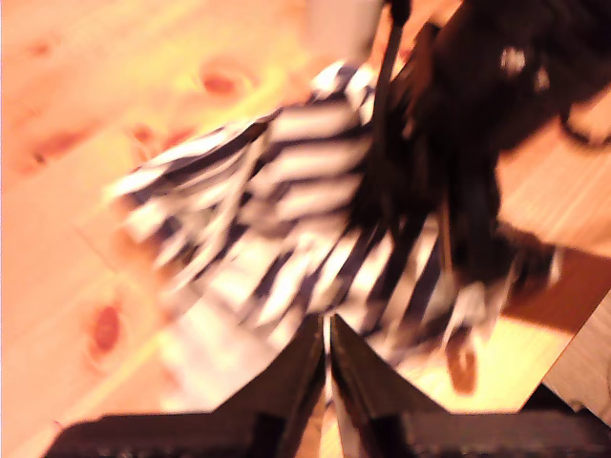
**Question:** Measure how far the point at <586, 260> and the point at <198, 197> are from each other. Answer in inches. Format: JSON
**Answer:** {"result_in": 10.3}

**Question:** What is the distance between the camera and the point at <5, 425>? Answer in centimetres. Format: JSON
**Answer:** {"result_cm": 23.7}

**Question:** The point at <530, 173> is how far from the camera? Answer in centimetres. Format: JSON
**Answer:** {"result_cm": 31.5}

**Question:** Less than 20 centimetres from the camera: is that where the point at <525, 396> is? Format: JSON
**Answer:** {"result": false}

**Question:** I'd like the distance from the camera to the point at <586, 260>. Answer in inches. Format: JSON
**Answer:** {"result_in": 11.5}

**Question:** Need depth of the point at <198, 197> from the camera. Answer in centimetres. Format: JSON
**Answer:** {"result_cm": 28.2}

